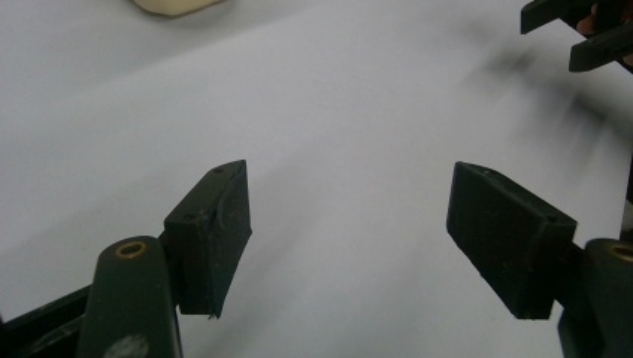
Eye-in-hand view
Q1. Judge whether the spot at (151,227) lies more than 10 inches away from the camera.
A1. No.

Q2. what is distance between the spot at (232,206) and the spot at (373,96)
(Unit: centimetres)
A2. 18.0 centimetres.

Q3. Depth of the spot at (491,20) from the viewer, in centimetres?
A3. 37.0 centimetres.

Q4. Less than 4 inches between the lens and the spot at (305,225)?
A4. No.

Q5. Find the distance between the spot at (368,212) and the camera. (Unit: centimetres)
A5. 18.9 centimetres.

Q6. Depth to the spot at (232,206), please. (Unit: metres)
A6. 0.088 metres.

